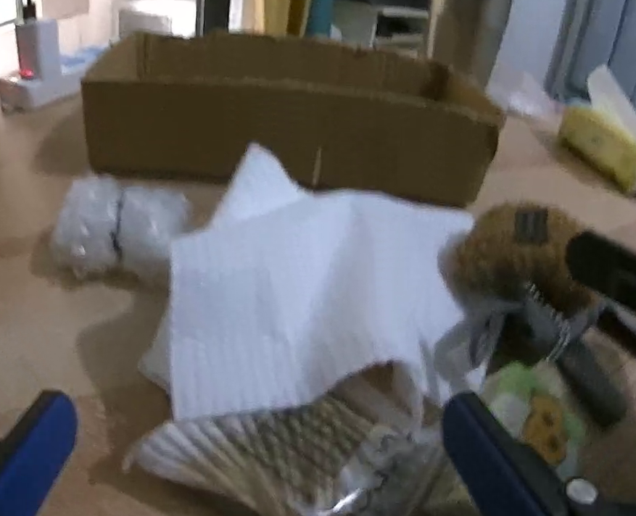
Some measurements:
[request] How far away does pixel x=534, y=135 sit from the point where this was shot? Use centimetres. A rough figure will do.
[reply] Pixel x=534, y=135 sits about 45 centimetres away.
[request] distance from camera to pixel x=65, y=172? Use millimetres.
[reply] Approximately 257 millimetres.
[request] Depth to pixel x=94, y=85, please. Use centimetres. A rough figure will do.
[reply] 22 centimetres.
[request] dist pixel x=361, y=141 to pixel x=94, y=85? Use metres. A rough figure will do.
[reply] Close to 0.16 metres.
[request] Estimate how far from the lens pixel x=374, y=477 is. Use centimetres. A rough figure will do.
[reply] It's roughly 11 centimetres from the lens.
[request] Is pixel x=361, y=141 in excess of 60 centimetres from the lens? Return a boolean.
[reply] False
